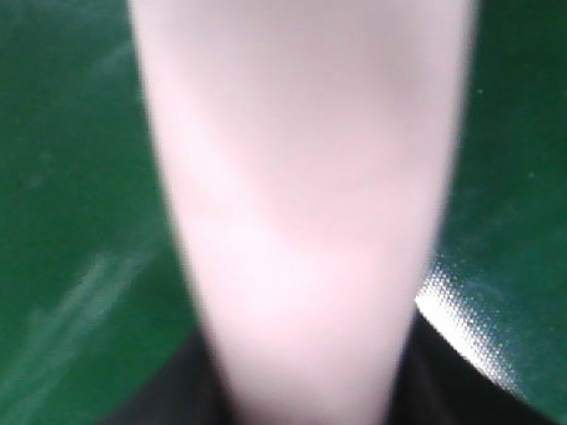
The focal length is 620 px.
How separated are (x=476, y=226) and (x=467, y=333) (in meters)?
0.030

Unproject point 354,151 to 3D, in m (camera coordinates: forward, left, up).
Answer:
(0.079, -0.009, 0.008)

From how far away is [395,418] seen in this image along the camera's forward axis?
10.0 cm

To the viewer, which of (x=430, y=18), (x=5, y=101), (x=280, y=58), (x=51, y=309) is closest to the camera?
(x=280, y=58)

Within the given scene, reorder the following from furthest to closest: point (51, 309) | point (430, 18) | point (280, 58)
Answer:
point (51, 309) → point (430, 18) → point (280, 58)

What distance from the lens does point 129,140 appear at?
0.141 metres

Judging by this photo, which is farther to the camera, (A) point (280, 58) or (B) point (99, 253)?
(B) point (99, 253)

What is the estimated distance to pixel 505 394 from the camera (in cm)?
8.0

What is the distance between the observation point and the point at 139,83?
5.29 inches

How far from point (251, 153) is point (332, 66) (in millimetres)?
15

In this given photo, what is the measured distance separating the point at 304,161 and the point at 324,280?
0.057 feet

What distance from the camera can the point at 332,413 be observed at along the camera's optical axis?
0.295 ft

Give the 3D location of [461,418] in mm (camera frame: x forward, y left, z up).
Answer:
(75, -21, -24)

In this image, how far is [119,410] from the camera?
0.078 m

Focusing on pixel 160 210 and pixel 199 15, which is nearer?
pixel 199 15

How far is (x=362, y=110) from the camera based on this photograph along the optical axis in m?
0.077

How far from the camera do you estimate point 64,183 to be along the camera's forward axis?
14.8cm

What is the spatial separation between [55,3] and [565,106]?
0.357 feet

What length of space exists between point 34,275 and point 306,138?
109 mm

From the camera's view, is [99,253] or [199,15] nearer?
[199,15]

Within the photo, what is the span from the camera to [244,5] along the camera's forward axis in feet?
0.241

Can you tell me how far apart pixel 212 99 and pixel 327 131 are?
1.6 centimetres

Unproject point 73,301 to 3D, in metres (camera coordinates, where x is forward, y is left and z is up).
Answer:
(0.163, 0.054, -0.023)
